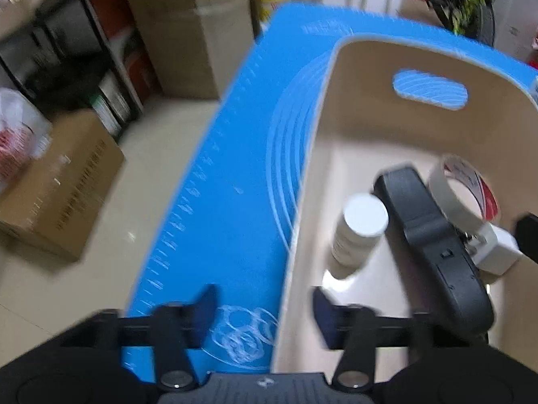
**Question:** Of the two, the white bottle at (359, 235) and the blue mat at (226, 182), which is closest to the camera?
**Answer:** The white bottle.

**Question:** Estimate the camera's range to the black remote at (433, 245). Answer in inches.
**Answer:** Roughly 8.6 inches.

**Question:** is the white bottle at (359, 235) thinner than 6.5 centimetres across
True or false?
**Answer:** True.

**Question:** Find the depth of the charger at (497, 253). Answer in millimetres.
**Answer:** Roughly 200 millimetres.

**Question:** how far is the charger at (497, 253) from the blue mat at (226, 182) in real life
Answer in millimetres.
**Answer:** Roughly 268 millimetres.

